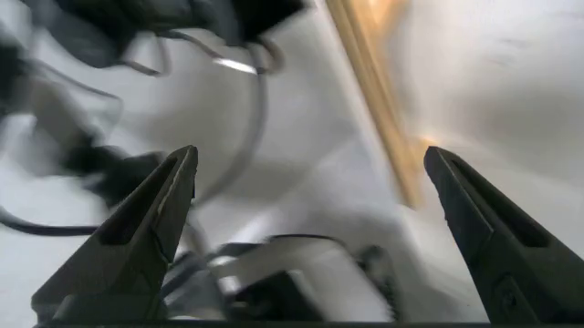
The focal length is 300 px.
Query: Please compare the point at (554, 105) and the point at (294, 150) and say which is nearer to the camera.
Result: The point at (554, 105)
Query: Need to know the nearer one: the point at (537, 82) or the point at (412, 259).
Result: The point at (537, 82)
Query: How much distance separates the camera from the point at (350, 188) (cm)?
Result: 86.6 cm
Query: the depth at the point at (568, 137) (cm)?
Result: 27.9 cm
